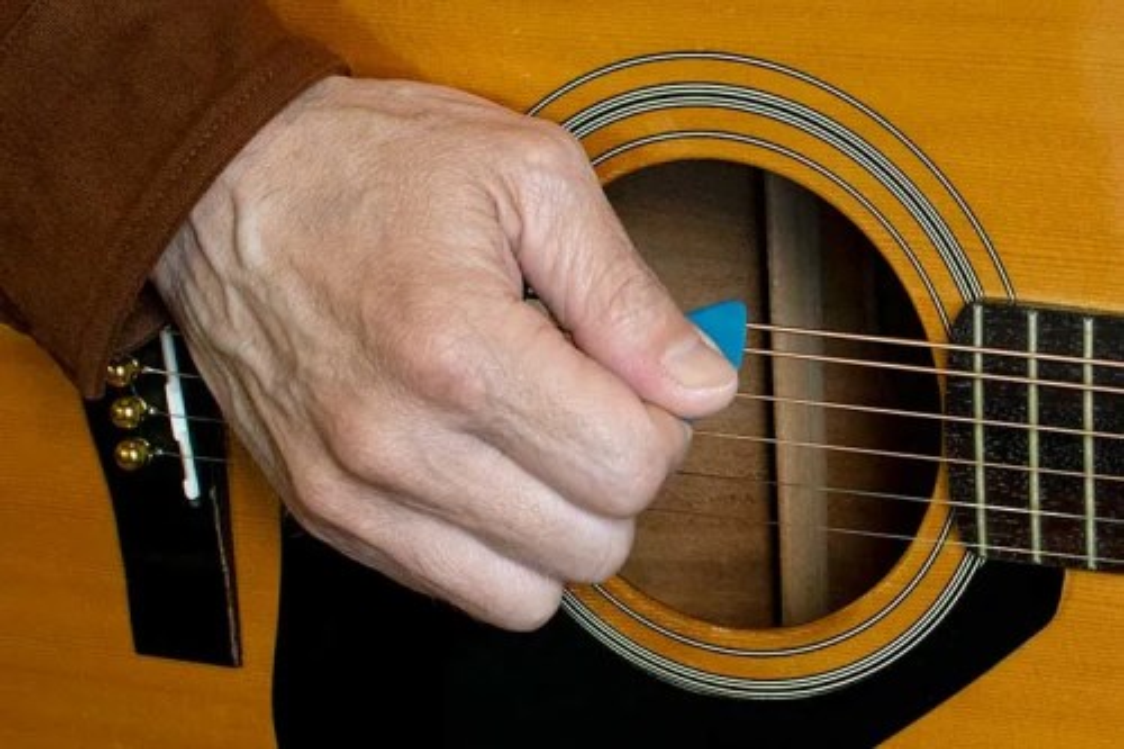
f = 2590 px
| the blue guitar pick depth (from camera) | 536 millimetres |
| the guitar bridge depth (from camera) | 611 millimetres |
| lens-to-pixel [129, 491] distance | 615 millimetres |
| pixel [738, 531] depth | 627 millimetres |
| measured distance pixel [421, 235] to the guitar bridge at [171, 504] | 132 millimetres |
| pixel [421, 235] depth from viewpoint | 512 millimetres |
